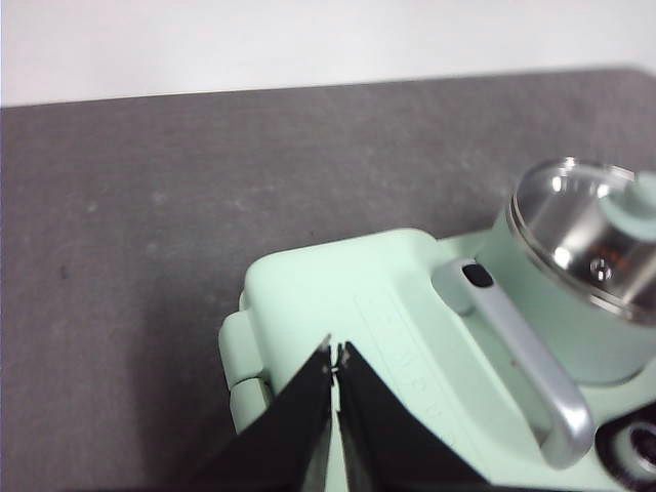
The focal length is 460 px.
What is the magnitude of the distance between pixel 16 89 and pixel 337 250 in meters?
0.463

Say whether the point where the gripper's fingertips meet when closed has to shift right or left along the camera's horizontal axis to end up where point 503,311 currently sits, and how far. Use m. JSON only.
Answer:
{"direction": "right", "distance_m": 0.107}

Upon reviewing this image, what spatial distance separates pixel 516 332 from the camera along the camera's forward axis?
29.0cm

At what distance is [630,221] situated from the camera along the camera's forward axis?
0.318 meters

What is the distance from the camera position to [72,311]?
0.391 meters

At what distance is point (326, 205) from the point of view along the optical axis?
0.525 meters

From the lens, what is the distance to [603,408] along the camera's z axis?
334mm

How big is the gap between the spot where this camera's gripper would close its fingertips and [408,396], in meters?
0.184

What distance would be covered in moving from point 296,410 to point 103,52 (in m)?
0.600

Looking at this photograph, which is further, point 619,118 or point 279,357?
point 619,118

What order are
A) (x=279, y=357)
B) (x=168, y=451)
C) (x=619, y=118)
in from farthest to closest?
(x=619, y=118) > (x=168, y=451) > (x=279, y=357)

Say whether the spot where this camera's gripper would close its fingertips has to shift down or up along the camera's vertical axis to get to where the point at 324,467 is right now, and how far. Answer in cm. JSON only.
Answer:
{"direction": "down", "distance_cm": 2.6}

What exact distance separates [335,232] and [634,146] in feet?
1.706

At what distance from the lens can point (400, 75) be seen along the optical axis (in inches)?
29.38

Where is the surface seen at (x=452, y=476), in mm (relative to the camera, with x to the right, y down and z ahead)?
(19, 37, 75)

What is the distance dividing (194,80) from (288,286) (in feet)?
1.368

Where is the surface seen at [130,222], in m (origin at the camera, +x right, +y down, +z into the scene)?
(-0.204, -0.023, 0.465)

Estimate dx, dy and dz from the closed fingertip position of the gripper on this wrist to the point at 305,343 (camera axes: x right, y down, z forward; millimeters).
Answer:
(-20, 34, 181)

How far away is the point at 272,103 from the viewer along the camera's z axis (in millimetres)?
651

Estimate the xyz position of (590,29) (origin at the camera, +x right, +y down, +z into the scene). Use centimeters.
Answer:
(45.1, -38.5, 82.6)

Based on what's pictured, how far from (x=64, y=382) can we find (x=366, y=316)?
233 mm

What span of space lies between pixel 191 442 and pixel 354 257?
0.179m

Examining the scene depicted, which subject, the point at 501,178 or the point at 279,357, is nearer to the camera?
the point at 279,357

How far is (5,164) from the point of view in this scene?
493 millimetres

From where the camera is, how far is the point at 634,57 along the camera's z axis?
3.027 ft

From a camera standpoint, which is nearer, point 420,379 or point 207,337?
point 420,379

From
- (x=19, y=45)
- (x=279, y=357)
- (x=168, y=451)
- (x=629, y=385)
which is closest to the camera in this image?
(x=279, y=357)
